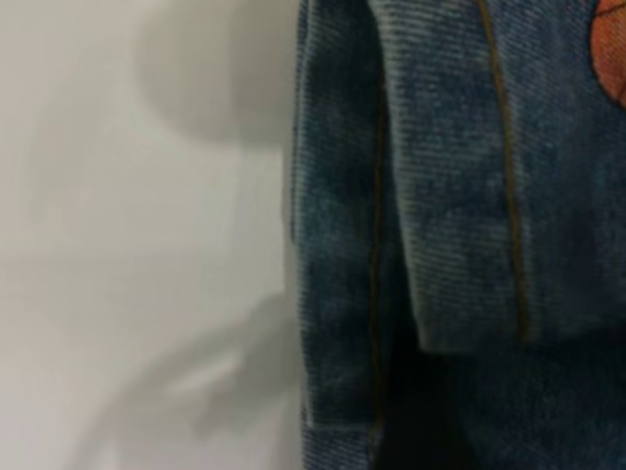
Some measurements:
The distance between the camera and point (268, 45) comes out to 115 millimeters.
Point (107, 156) is at a depth of 114 millimeters.
Point (268, 45) lies at a distance from point (142, 173) of about 34 millimeters.
The z-distance from the camera to point (330, 221) is 108 millimeters.
The z-distance from the camera to point (138, 86) is 114 millimeters.
In this image, the depth of point (142, 173) is roughly 115 millimeters.
In the real scene, point (266, 46) and point (138, 86) are separated by 25 millimeters, point to point.
